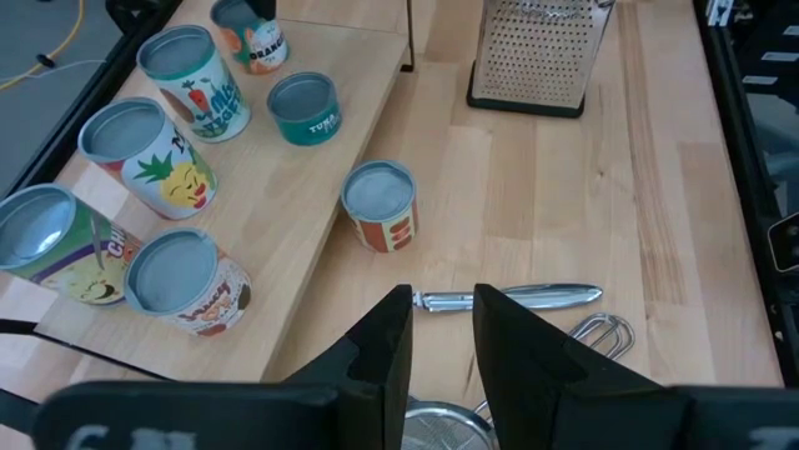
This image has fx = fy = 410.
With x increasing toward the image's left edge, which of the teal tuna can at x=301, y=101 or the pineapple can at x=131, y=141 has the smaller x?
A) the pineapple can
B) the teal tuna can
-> B
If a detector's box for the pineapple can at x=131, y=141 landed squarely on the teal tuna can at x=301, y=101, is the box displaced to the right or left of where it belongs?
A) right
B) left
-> A
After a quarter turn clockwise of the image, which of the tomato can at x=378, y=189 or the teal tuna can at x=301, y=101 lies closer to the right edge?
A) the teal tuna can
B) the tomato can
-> A
